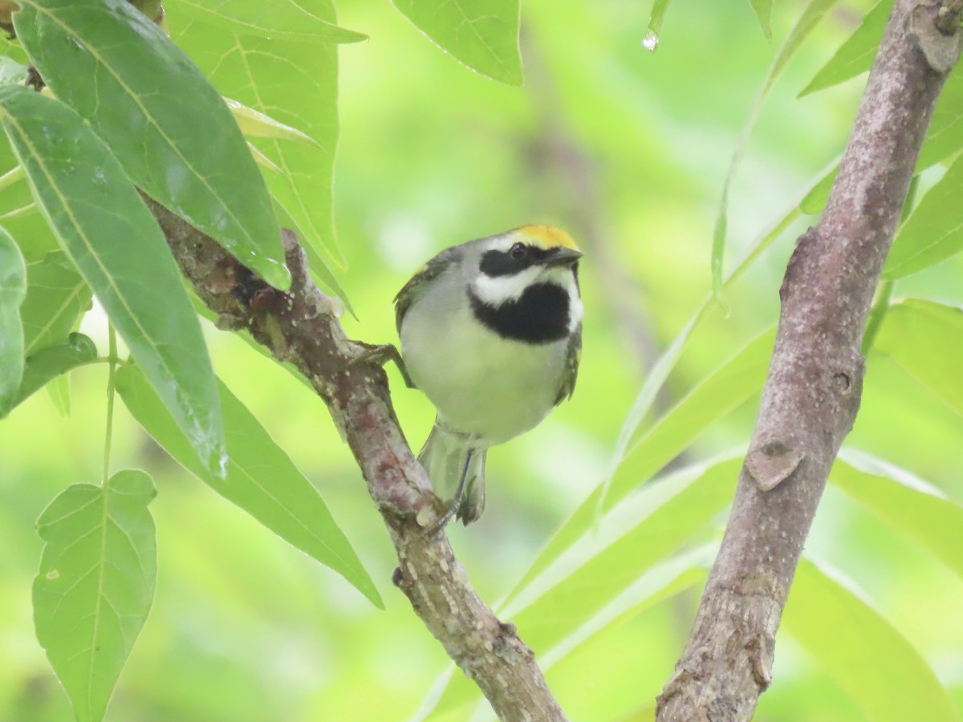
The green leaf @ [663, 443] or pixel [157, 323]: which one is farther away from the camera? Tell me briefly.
The green leaf @ [663, 443] is further away.

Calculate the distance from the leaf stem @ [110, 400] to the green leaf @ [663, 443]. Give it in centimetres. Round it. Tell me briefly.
They're about 17 cm apart.

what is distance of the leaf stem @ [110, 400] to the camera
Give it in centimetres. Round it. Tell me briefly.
About 47 cm.

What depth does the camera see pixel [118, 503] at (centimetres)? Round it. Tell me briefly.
I'd estimate 47 cm.

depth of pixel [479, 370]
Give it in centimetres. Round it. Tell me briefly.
It's 72 cm away.

